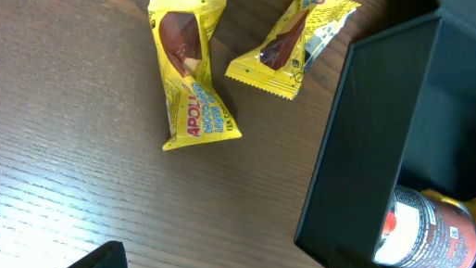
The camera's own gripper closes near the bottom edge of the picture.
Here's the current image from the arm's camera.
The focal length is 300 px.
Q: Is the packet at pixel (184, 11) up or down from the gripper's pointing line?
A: Up.
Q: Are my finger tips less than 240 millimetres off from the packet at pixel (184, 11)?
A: Yep.
